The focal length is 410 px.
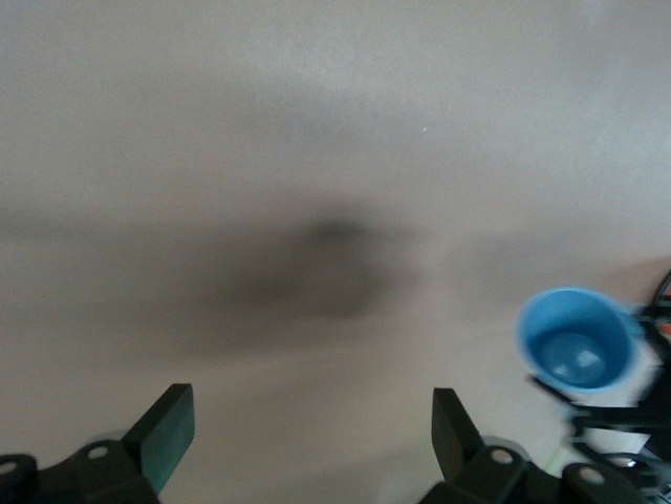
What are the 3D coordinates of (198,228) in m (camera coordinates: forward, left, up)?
(0.337, 0.116, 0.023)

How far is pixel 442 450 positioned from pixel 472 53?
379 millimetres

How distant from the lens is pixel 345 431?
0.543 metres

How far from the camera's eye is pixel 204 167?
0.320 meters

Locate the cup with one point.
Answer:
(577, 340)

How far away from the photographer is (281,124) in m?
0.334

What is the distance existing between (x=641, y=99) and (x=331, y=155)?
0.472 m

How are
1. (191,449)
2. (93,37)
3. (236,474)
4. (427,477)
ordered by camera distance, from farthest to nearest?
1. (427,477)
2. (236,474)
3. (191,449)
4. (93,37)

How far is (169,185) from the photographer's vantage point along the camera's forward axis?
0.313 metres

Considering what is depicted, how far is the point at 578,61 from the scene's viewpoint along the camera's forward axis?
464 millimetres

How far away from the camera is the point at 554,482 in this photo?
0.334 ft

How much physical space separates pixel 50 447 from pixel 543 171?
607mm

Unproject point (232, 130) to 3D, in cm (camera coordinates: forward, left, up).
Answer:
(31.8, 8.4, 9.9)

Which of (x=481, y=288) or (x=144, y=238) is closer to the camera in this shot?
(x=144, y=238)

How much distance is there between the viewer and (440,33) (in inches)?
14.47

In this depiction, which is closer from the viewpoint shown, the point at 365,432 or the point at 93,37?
the point at 93,37

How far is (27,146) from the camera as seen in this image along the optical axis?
0.262 meters

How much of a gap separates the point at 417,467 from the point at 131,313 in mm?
550
